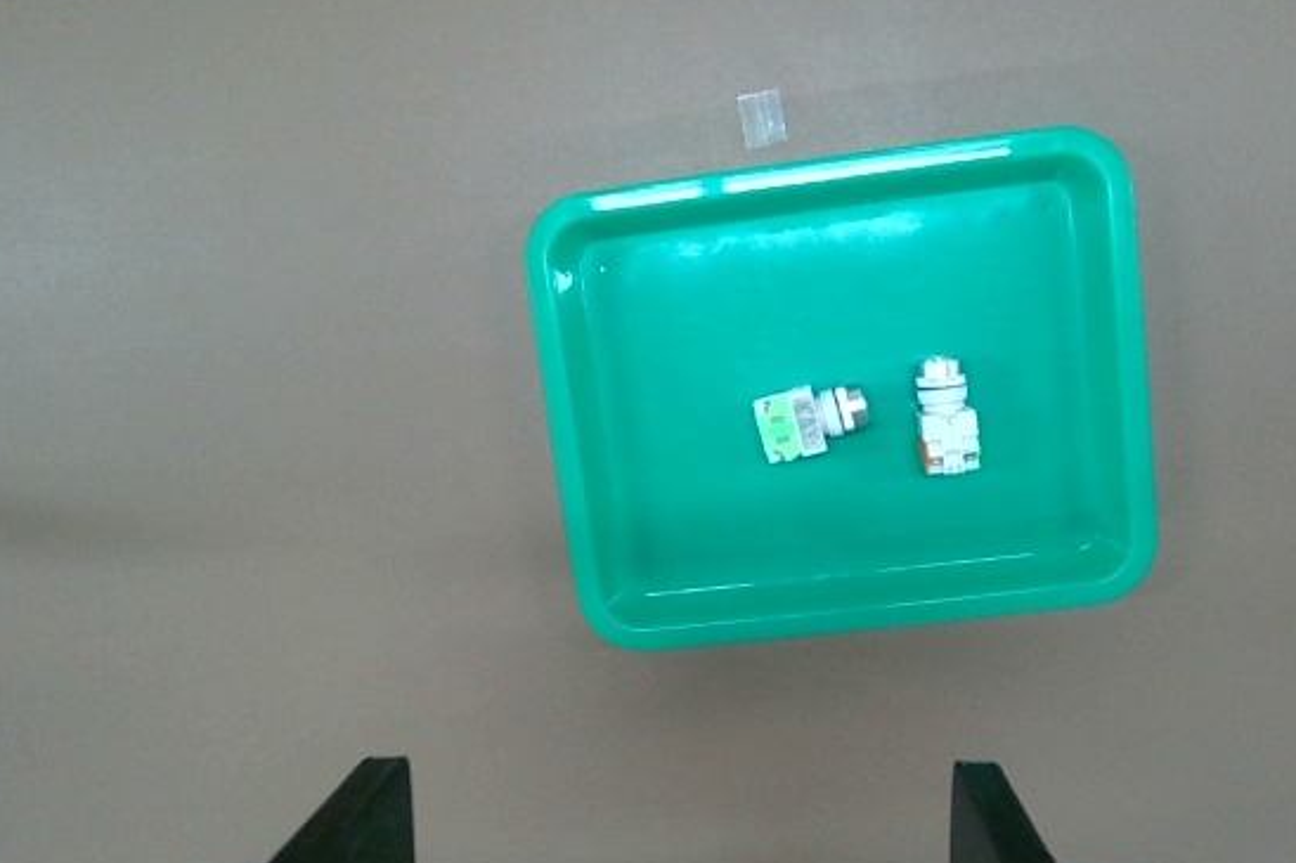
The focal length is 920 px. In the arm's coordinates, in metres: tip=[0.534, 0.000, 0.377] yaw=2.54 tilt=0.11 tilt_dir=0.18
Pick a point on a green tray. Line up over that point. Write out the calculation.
Green tray: at (696, 296)
Where the gripper would land: (772, 441)
Gap right in the image: about -0.044 m
Gap up in the image: about 0.082 m
Image right, in the arm's axes = (cos(yaw), sin(yaw)) = (cos(2.54), sin(2.54)) = (-0.824, 0.566)
Image up, in the arm's axes = (-sin(yaw), cos(yaw)) = (-0.566, -0.824)
Move = gap right * image right + gap up * image up = -0.044 * (-0.824, 0.566) + 0.082 * (-0.566, -0.824) = (-0.010, -0.092) m
Target = tip + move = (0.534, 0.000) + (-0.010, -0.092) = (0.524, -0.092) m
Length of the move = sqrt((-0.010)^2 + (-0.092)^2) = 0.093 m
Lined up before moving (within 0.02 m)? 0.093 >= 0.02, so no
